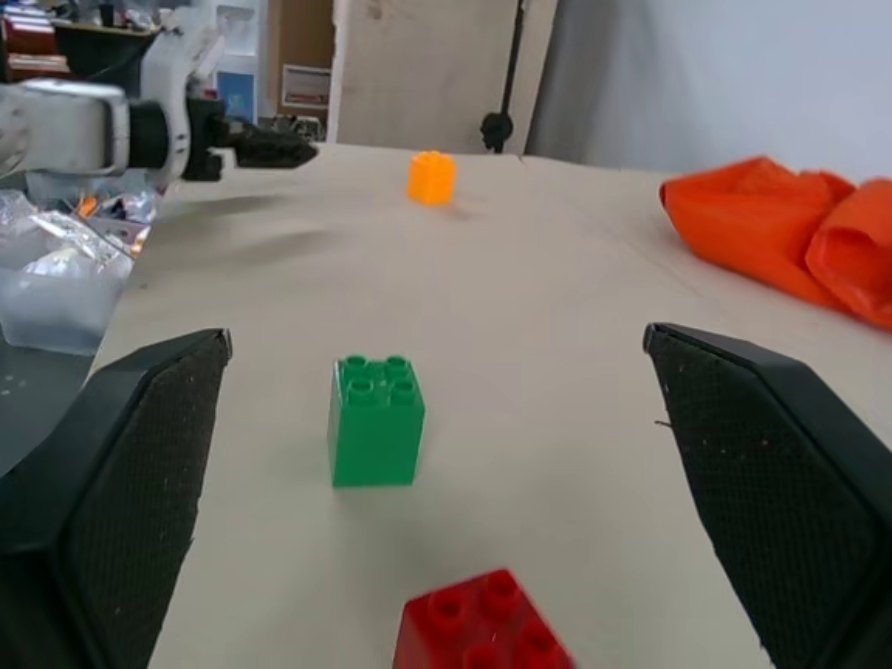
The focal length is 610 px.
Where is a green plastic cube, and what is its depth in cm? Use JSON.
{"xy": [377, 398], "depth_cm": 22.4}
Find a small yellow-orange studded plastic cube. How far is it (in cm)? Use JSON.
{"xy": [431, 169], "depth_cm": 55.3}
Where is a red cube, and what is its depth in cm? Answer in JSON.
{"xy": [479, 623], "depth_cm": 14.6}
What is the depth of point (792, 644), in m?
0.067
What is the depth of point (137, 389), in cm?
7.3
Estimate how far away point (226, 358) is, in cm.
9.9
